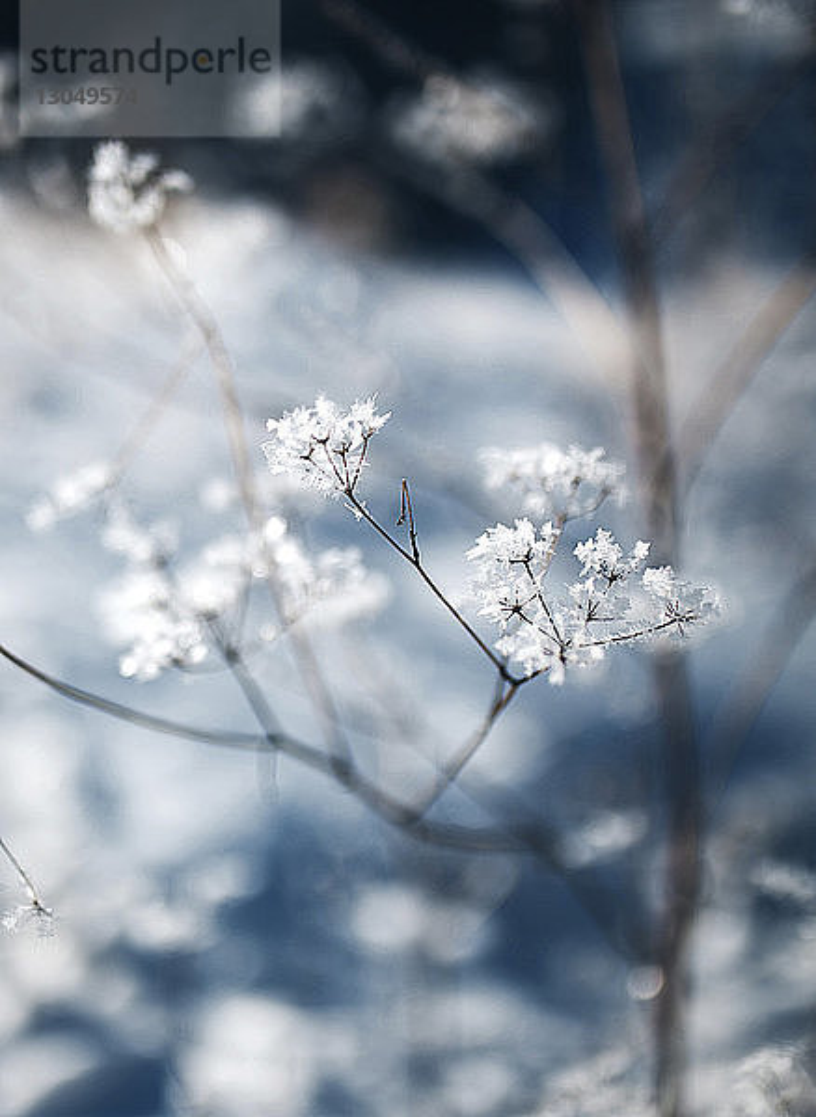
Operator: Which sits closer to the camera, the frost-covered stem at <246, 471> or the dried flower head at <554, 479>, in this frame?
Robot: the dried flower head
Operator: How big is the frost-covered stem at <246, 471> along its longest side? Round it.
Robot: about 13cm
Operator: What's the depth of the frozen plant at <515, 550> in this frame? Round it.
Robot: about 15cm
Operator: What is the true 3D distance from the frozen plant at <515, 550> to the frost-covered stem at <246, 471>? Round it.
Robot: about 8cm
